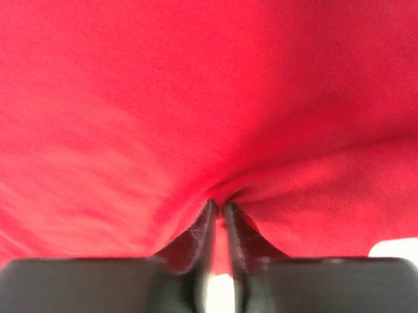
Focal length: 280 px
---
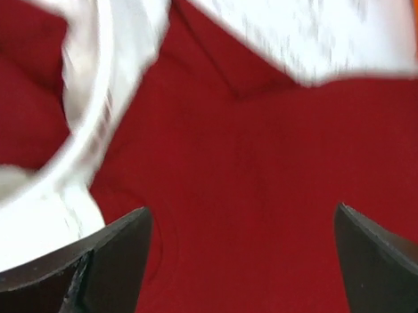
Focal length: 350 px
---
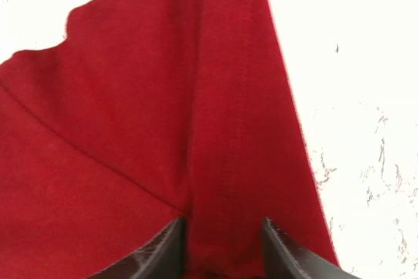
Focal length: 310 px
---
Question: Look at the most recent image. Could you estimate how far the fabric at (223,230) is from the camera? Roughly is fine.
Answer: 146 mm

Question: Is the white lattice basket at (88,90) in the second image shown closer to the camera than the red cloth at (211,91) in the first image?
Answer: no

